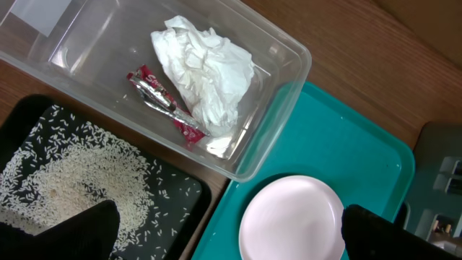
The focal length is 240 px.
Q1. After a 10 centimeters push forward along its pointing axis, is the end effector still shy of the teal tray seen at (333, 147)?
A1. yep

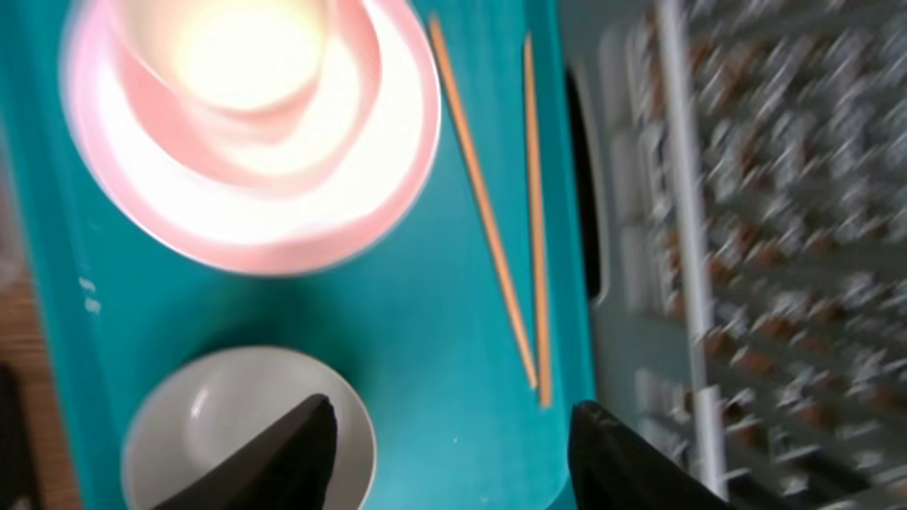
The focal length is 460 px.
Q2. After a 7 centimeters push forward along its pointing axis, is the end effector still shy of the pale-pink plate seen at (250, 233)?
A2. yep

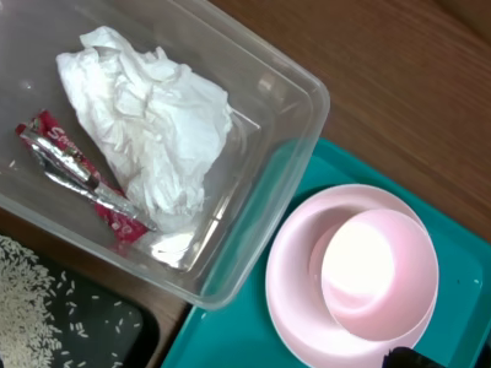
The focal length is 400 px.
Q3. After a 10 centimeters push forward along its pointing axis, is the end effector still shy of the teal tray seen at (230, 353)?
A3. yep

